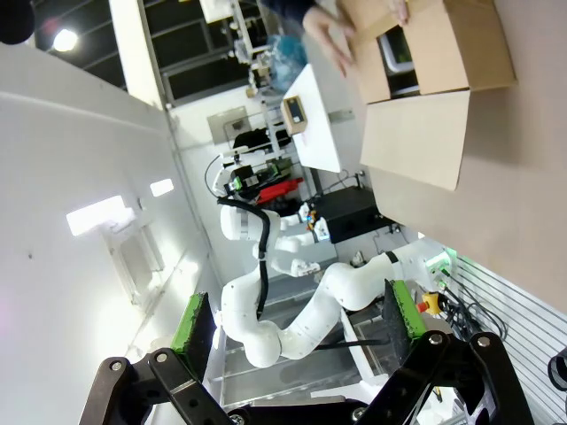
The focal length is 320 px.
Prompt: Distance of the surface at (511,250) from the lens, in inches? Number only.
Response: 18.3

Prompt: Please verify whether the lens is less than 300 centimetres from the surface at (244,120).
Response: No

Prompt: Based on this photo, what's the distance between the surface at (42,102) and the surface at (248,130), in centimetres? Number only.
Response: 391.9

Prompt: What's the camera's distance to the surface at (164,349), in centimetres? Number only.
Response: 10.5

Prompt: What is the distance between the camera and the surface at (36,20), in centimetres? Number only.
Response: 393.6

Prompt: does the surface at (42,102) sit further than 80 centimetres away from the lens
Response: Yes

